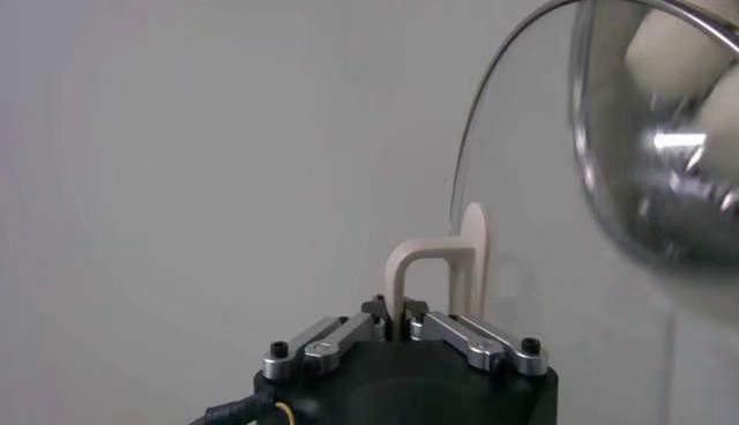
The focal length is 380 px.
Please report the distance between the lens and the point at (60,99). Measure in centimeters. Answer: approx. 62.2 cm
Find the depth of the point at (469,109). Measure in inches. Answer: approx. 20.5 in
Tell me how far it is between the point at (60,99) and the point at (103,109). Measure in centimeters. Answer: approx. 8.1 cm
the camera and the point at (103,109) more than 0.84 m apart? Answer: nope
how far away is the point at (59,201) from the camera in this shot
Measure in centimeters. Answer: approx. 64.4 cm
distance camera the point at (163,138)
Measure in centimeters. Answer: approx. 59.9 cm
